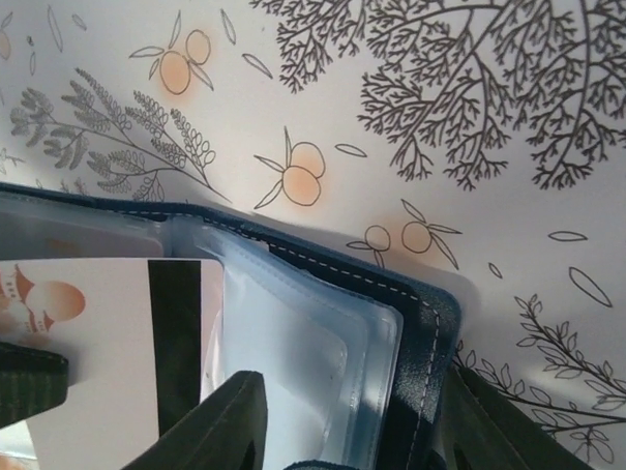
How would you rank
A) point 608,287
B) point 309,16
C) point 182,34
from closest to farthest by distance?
point 608,287
point 309,16
point 182,34

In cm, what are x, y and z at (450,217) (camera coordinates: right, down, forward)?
(2.7, -0.3, 8.5)

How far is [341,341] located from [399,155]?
0.043m

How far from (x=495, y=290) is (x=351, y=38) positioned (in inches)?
2.24

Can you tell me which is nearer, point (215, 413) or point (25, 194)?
point (215, 413)

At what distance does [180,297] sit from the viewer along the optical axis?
122 mm

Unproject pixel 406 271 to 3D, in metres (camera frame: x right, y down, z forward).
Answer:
(0.020, 0.008, 0.094)

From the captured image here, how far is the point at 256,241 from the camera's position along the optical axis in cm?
11.4

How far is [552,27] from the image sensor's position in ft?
0.221

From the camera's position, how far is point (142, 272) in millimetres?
117

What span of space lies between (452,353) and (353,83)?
5.9cm

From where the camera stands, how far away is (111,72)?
0.134m

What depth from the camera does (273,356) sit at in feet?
0.375

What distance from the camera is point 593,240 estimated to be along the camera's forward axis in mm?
71

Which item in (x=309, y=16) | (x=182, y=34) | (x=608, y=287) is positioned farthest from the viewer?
(x=182, y=34)

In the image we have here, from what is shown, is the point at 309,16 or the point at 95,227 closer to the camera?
the point at 309,16

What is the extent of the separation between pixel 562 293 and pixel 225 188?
8.3 centimetres

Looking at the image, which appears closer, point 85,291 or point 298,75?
point 298,75

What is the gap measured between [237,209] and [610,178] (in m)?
0.084

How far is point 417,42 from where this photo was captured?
0.264ft

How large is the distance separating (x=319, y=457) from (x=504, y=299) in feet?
0.199

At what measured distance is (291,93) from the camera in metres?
0.099

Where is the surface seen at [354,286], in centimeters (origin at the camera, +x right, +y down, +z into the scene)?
(0.9, 1.1, 9.7)
